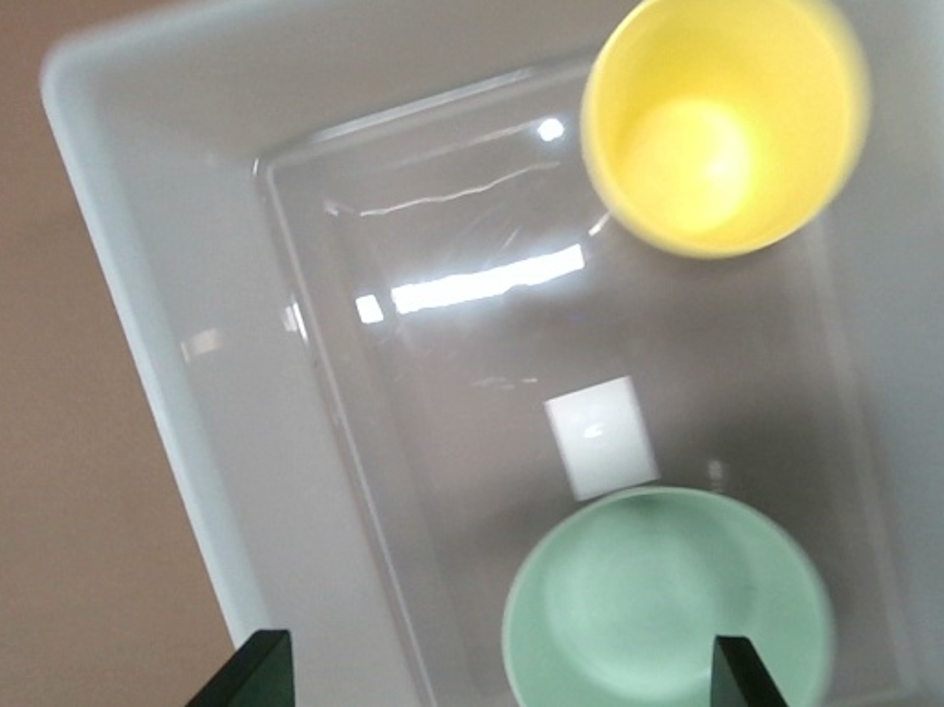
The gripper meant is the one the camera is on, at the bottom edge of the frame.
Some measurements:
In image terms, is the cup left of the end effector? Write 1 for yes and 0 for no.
0
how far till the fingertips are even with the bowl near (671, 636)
Approx. 13.6 cm.
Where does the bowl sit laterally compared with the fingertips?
Something like 6.2 cm right.
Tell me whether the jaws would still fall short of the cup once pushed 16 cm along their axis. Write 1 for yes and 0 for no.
0
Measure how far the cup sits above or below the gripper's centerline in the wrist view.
Move 16.6 cm up.
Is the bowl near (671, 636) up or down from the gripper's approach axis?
Go down.
